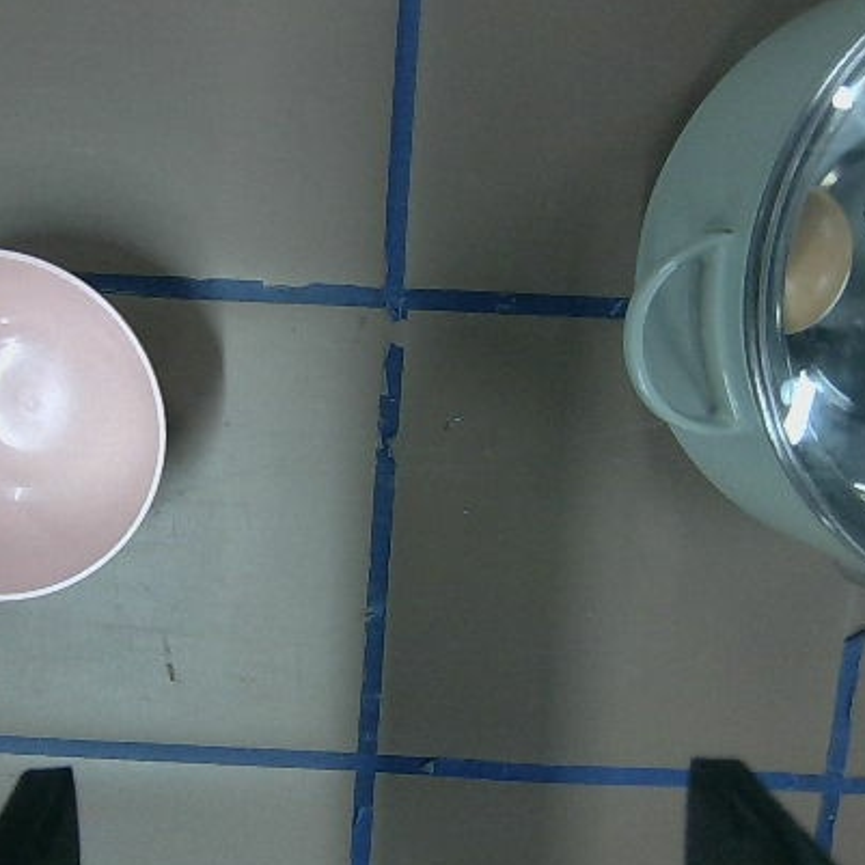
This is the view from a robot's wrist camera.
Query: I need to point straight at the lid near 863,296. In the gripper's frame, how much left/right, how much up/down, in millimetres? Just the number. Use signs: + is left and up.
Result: [-228, 84]
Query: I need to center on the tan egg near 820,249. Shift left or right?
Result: right
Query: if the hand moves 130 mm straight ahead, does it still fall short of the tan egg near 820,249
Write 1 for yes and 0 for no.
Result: 1
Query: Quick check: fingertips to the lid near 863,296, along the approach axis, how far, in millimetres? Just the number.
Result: 281
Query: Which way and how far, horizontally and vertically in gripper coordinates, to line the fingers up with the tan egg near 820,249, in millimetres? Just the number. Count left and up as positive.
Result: [-191, 102]
